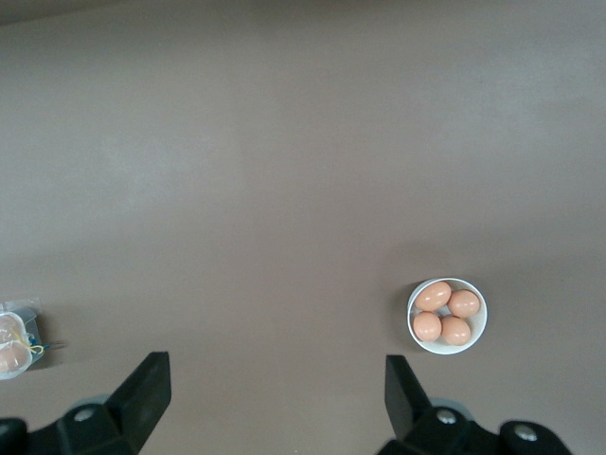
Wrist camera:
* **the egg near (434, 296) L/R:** Right
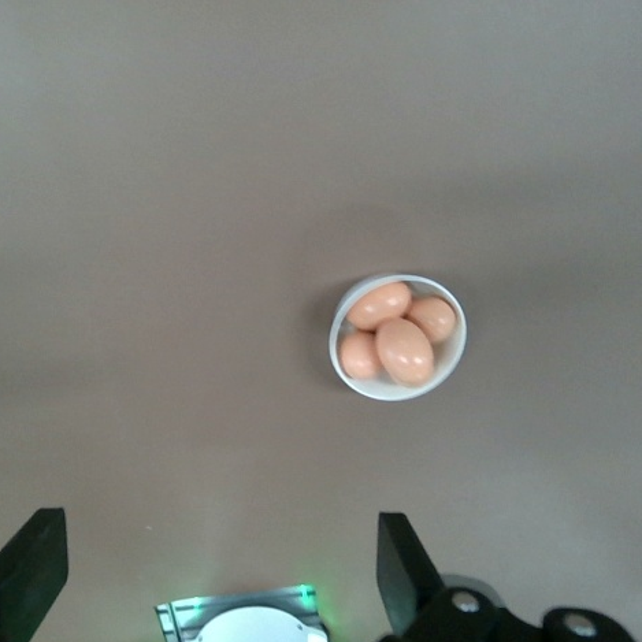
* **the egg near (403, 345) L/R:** Right
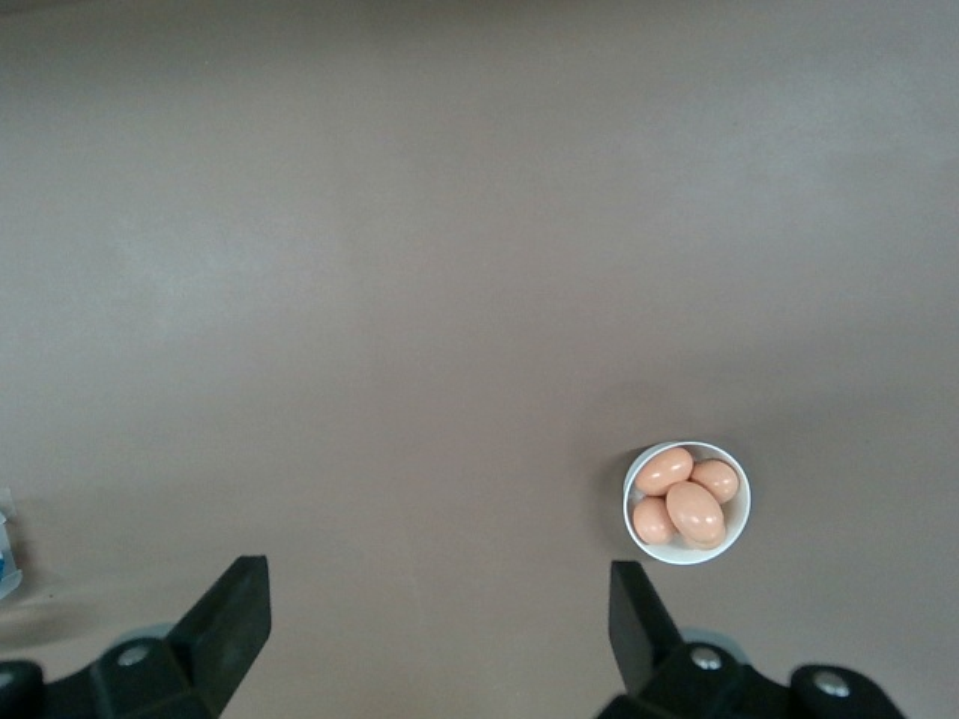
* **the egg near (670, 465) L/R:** Right
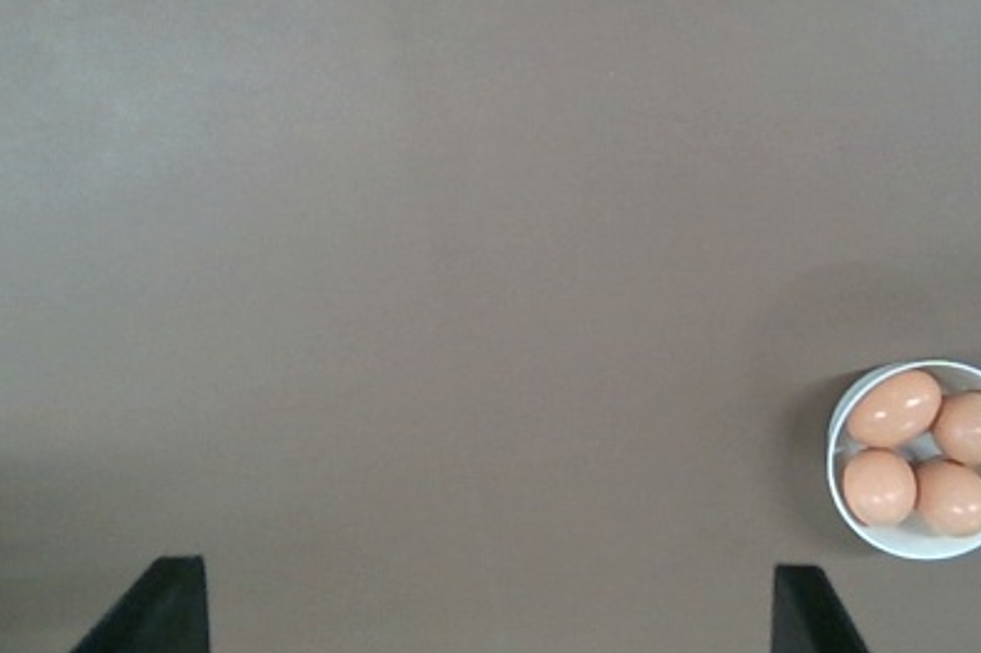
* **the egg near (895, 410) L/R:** Right
